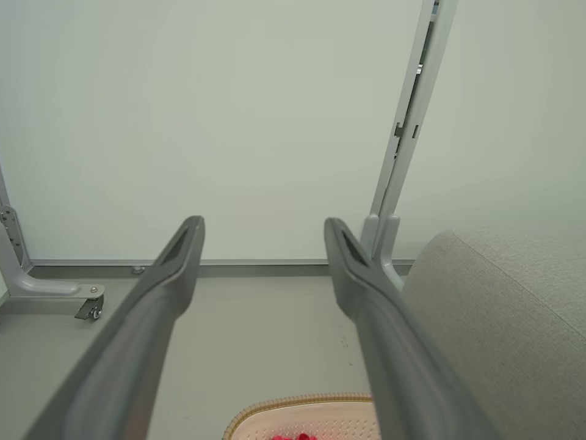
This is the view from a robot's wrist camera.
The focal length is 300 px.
1. From the camera's point of view, is the spot at pixel (x=311, y=187) more than 40 inches away?
no
2. The spot at pixel (x=425, y=274) or the spot at pixel (x=415, y=338): which one is nearer the camera?
the spot at pixel (x=415, y=338)
3. What distance is the spot at pixel (x=54, y=233) from the camera at?
27 inches
4. Which has the larger depth value, the spot at pixel (x=476, y=269) or the spot at pixel (x=279, y=258)?
the spot at pixel (x=279, y=258)
5. What distance separates the spot at pixel (x=33, y=178) from the camera?
25 inches
6. Estimate, in the real 3D scene, the distance from the spot at pixel (x=425, y=274) to the spot at pixel (x=311, y=187).
13 inches
